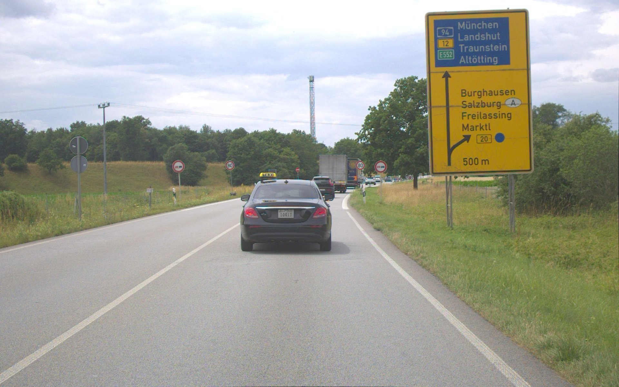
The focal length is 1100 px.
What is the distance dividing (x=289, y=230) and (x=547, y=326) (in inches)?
419

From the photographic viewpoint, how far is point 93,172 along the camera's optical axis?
37796mm

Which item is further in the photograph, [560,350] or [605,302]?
[605,302]

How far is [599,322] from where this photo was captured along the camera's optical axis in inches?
446

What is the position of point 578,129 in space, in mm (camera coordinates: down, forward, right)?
(-2200, 40409, 9932)

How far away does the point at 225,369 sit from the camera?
8823mm

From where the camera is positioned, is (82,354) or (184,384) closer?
(184,384)

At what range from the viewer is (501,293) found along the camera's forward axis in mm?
13518

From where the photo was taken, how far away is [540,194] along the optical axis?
4012cm

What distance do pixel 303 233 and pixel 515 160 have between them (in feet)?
43.6

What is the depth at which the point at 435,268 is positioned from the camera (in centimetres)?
1827

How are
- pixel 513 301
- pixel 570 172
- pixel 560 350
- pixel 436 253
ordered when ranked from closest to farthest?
pixel 560 350
pixel 513 301
pixel 436 253
pixel 570 172

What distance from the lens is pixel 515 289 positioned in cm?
1419

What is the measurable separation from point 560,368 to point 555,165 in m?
32.0

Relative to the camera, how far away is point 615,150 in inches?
1379

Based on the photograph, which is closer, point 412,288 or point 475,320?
point 475,320

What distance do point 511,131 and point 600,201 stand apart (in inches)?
327

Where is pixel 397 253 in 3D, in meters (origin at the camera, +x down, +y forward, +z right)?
(1.27, 21.98, 1.79)

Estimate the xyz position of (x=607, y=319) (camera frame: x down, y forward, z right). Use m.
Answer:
(1.33, 11.44, 3.11)

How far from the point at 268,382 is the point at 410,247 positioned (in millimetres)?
15052

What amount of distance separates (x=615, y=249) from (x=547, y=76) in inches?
424

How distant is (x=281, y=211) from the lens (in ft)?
68.1

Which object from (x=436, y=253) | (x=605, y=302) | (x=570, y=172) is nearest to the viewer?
(x=605, y=302)
